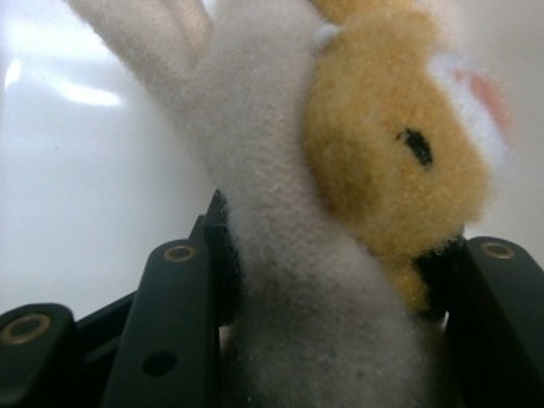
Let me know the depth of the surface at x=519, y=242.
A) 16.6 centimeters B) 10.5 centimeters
A) 16.6 centimeters
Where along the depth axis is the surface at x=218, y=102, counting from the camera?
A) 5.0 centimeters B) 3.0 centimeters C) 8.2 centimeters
C) 8.2 centimeters
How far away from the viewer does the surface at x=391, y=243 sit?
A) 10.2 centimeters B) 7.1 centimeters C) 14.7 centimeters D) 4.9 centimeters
B) 7.1 centimeters
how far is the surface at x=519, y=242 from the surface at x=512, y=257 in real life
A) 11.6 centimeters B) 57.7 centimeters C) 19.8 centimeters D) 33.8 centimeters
A) 11.6 centimeters
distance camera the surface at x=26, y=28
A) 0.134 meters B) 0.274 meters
A) 0.134 meters
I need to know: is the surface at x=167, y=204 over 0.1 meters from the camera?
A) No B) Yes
B) Yes
